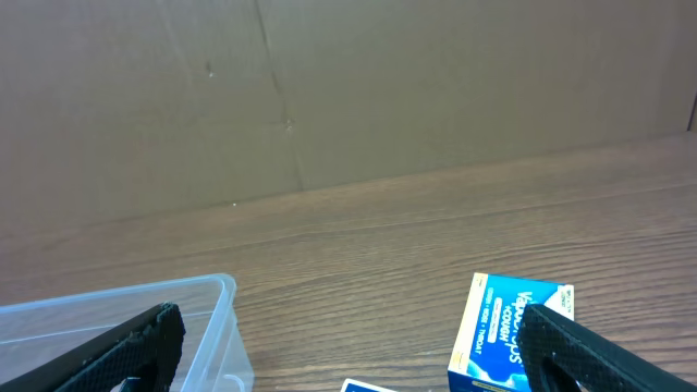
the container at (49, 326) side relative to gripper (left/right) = left
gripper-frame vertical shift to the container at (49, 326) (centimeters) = down: 15
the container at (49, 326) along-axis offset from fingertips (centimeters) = 15
